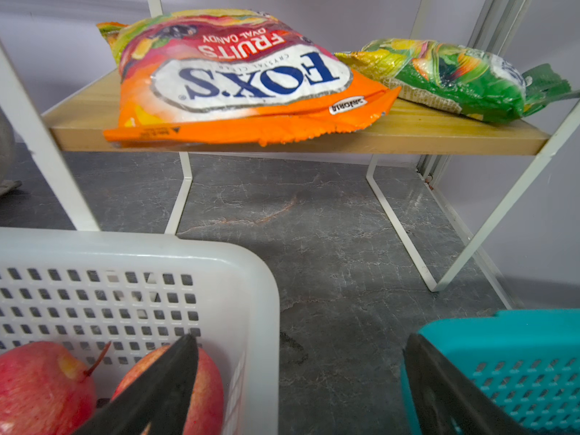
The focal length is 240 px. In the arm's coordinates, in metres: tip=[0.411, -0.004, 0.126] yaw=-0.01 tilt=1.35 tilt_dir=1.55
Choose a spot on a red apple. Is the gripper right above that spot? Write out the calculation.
Red apple: at (24, 384)
Going straight down, the gripper lands at: (288, 428)
Offset right in the picture ≈ -0.135 m
Offset up in the picture ≈ 0.004 m
Picture right, in the arm's axes = (cos(yaw), sin(yaw)) = (cos(-0.01), sin(-0.01)) = (1.000, -0.010)
Picture up, in the arm's axes = (-sin(yaw), cos(yaw)) = (0.010, 1.000)
Move = offset right × picture right + offset up × picture up = -0.135 × (1.000, -0.010) + 0.004 × (0.010, 1.000) = (-0.135, 0.005) m
Goal = tip + move = (0.411, -0.004) + (-0.135, 0.005) = (0.276, 0.001) m
Distance to move = √((-0.135)² + 0.005²) = 0.135 m
Lined up (within 0.02 m)? 0.135 ≥ 0.02, so no
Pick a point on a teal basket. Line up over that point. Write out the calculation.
Teal basket: at (552, 320)
Going straight down, the gripper lands at: (288, 428)
Offset right in the picture ≈ 0.130 m
Offset up in the picture ≈ 0.020 m
Picture right, in the arm's axes = (cos(yaw), sin(yaw)) = (cos(-0.01), sin(-0.01)) = (1.000, -0.010)
Picture up, in the arm's axes = (-sin(yaw), cos(yaw)) = (0.010, 1.000)
Move = offset right × picture right + offset up × picture up = 0.130 × (1.000, -0.010) + 0.020 × (0.010, 1.000) = (0.130, 0.019) m
Goal = tip + move = (0.411, -0.004) + (0.130, 0.019) = (0.541, 0.015) m
Distance to move = √(0.130² + 0.019²) = 0.131 m
Lined up before the move (within 0.02 m)? 0.131 ≥ 0.02, so no
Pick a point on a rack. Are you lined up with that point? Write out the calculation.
Rack: at (30, 124)
Going straight down, the gripper lands at: (288, 428)
Offset right in the picture ≈ -0.118 m
Offset up in the picture ≈ 0.064 m
Picture right, in the arm's axes = (cos(yaw), sin(yaw)) = (cos(-0.01), sin(-0.01)) = (1.000, -0.010)
Picture up, in the arm's axes = (-sin(yaw), cos(yaw)) = (0.010, 1.000)
Move = offset right × picture right + offset up × picture up = -0.118 × (1.000, -0.010) + 0.064 × (0.010, 1.000) = (-0.117, 0.065) m
Goal = tip + move = (0.411, -0.004) + (-0.117, 0.065) = (0.294, 0.061) m
Distance to move = √((-0.117)² + 0.065²) = 0.134 m
Lined up (within 0.02 m)? 0.134 ≥ 0.02, so no
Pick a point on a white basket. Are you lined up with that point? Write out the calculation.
White basket: at (137, 248)
Going straight down, the gripper lands at: (288, 428)
Offset right in the picture ≈ -0.090 m
Offset up in the picture ≈ 0.054 m
Picture right, in the arm's axes = (cos(yaw), sin(yaw)) = (cos(-0.01), sin(-0.01)) = (1.000, -0.010)
Picture up, in the arm's axes = (-sin(yaw), cos(yaw)) = (0.010, 1.000)
Move = offset right × picture right + offset up × picture up = -0.090 × (1.000, -0.010) + 0.054 × (0.010, 1.000) = (-0.089, 0.055) m
Goal = tip + move = (0.411, -0.004) + (-0.089, 0.055) = (0.322, 0.051) m
Distance to move = √((-0.089)² + 0.055²) = 0.105 m
Lined up (within 0.02 m)? 0.105 ≥ 0.02, so no
